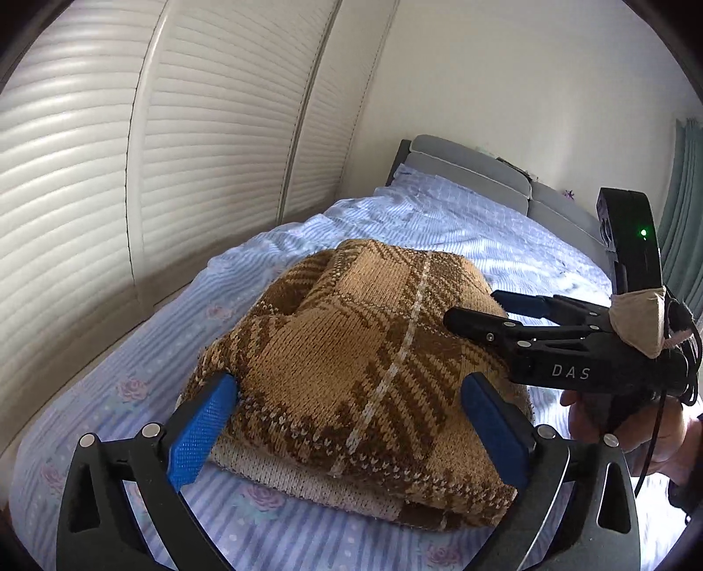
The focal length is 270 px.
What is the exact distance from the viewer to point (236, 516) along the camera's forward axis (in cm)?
8.8

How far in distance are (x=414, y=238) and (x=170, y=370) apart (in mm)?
424

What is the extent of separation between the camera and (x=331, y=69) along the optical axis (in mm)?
1078

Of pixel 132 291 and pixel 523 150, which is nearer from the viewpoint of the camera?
pixel 132 291

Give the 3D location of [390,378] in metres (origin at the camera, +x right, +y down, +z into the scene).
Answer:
(0.017, 0.032, 0.104)

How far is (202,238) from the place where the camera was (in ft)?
2.900

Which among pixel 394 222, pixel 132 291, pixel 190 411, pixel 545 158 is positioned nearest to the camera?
pixel 190 411

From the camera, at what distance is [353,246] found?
21.1 cm

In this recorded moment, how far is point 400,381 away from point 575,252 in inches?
70.36

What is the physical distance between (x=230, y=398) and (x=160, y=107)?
30.77 inches

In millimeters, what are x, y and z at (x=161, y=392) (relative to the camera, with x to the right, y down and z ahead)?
(-111, 56, 126)

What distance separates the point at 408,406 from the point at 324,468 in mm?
40

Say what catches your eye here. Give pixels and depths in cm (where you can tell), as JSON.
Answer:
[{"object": "folded brown-and-tan plaid knitted garment", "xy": [351, 374], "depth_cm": 10.3}, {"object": "blue floral-striped bed", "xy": [462, 229]}]

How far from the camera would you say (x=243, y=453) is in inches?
3.90

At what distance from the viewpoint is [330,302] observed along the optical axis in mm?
137

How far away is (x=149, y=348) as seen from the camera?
147mm

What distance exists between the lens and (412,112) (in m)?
1.684
